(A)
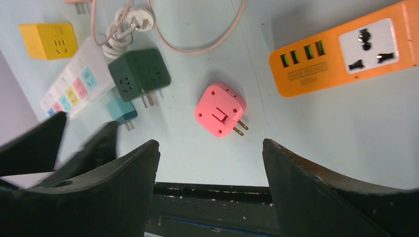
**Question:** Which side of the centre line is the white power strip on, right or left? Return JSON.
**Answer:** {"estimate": "left"}

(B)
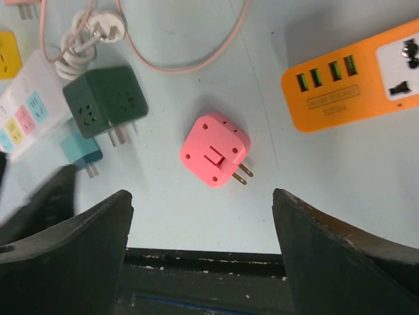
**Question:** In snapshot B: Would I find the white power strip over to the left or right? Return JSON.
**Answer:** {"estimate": "left"}

